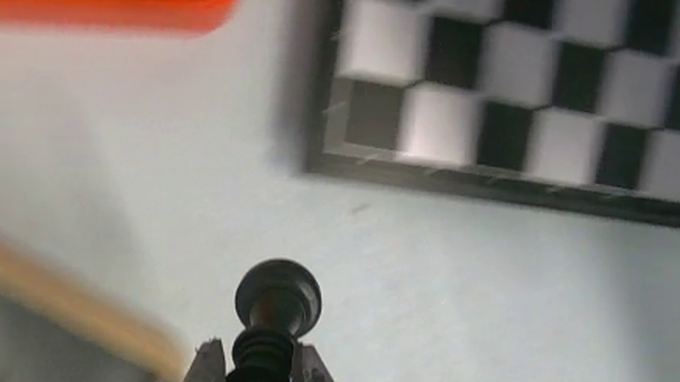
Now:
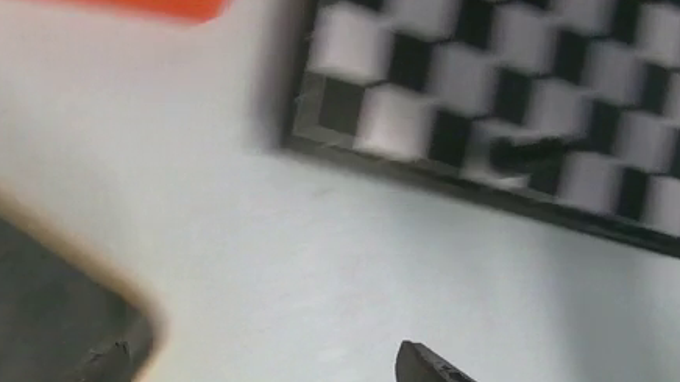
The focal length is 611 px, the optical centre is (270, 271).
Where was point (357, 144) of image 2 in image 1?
[398, 155]
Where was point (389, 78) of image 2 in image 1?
[428, 75]
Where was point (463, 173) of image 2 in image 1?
[523, 175]
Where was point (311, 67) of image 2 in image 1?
[339, 73]
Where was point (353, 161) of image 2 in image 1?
[394, 178]
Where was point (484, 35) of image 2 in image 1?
[544, 5]
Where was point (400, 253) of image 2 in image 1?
[451, 266]
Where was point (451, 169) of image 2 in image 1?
[508, 172]
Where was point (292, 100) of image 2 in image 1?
[318, 115]
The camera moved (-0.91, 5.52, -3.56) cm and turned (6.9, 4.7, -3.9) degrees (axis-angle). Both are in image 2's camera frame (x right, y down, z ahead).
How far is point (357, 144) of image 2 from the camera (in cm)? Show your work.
In image 1: (398, 155)
Lens distortion: small
Corrected for the turn = (398, 155) rotated by (-6.9, -4.7, 3.9) degrees = (350, 238)
Disparity in y = 238 - 144 = 94 px
Pixels from centre = 238 - 271 = -33 px
Depth = (focal length * move down - pixels from centre * move ahead) / disparity = (611 * 5.52 - (-33) * (-3.56)) / 94 = (3372.72 - 117.48) / 94 = 3255.24 / 94 = 34.6 cm
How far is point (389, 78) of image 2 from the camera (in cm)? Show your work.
In image 1: (428, 75)
Lens distortion: small
Corrected for the turn = (428, 75) rotated by (-6.9, -4.7, 3.9) degrees = (382, 165)
Disparity in y = 165 - 78 = 87 px
Pixels from centre = 165 - 271 = -106 px
Depth = (focal length * move down - pixels from centre * move ahead) / disparity = (611 * 5.52 - (-106) * (-3.56)) / 87 = (3372.72 - 377.36) / 87 = 2995.36 / 87 = 34.4 cm
